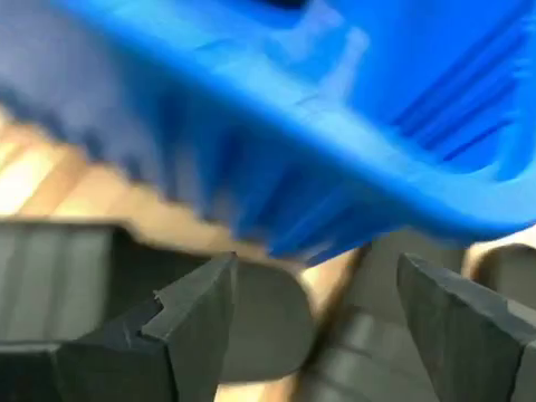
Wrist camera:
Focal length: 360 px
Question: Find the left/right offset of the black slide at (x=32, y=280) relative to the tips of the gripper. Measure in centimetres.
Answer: Left by 15.6 centimeters

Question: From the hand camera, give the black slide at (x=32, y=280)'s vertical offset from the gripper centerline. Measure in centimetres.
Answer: Down by 5.6 centimeters

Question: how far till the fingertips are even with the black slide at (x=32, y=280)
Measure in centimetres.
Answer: 8.1 centimeters

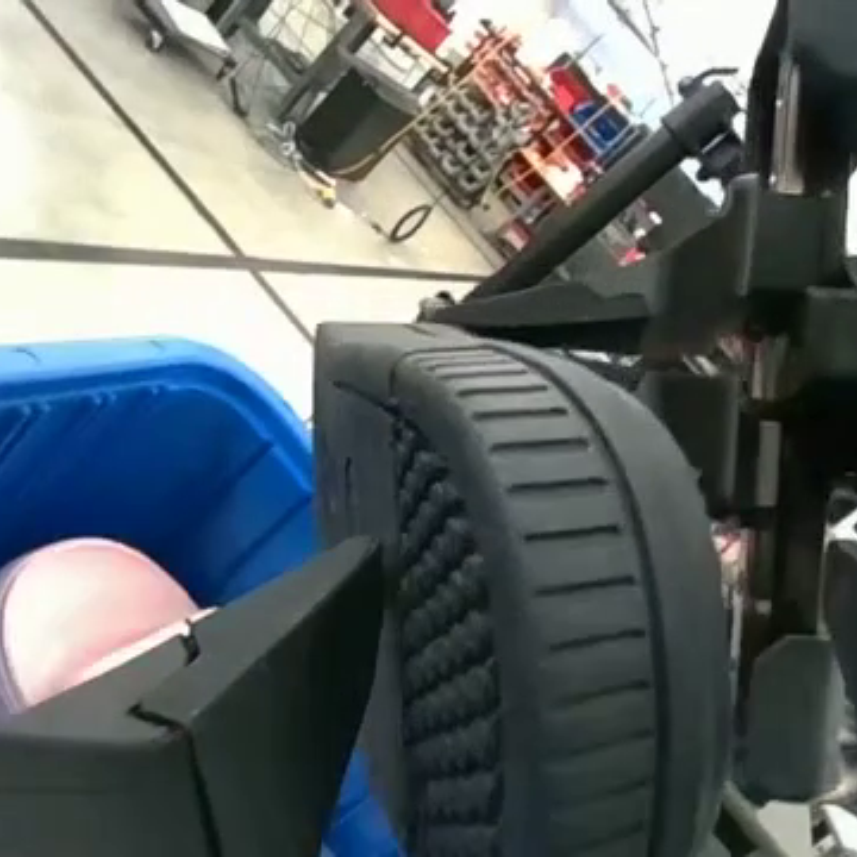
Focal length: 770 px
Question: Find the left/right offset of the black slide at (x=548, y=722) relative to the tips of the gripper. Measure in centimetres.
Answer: Left by 0.9 centimeters

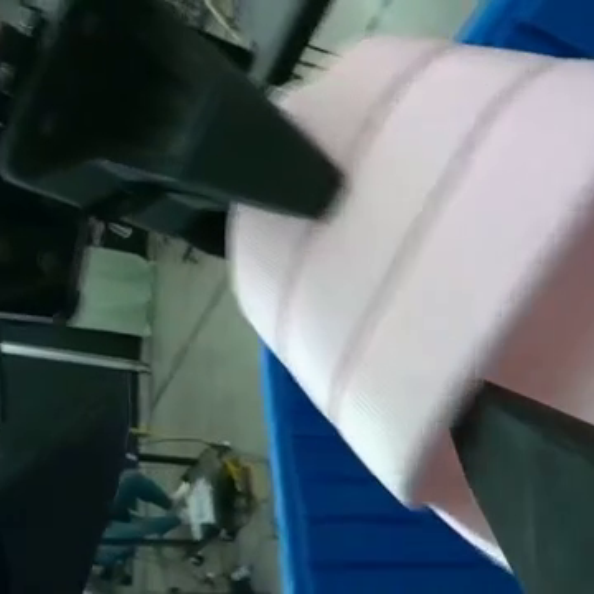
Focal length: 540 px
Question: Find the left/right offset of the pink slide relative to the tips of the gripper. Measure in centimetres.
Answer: Right by 3.4 centimeters

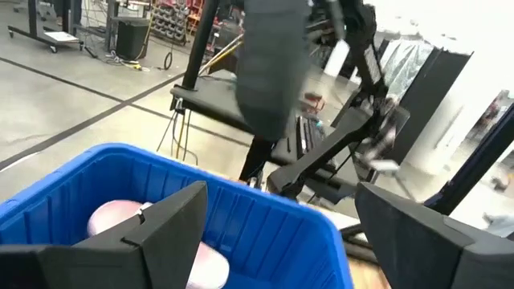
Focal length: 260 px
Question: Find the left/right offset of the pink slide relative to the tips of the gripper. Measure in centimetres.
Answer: Left by 9.8 centimeters

